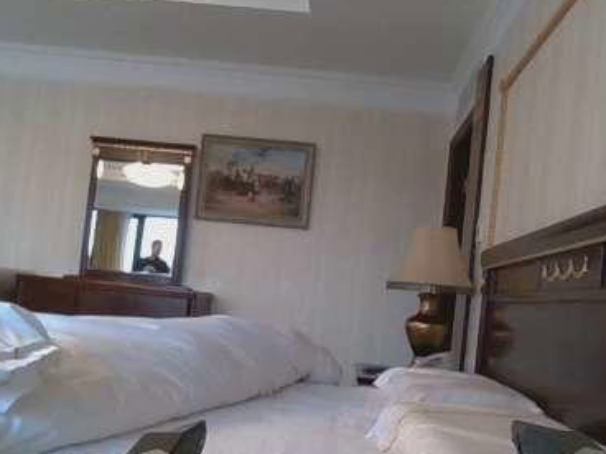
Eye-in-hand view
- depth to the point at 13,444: 3.5 ft
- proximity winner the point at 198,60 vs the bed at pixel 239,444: The bed at pixel 239,444
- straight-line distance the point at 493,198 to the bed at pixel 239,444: 6.4 ft
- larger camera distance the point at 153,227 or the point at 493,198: The point at 153,227
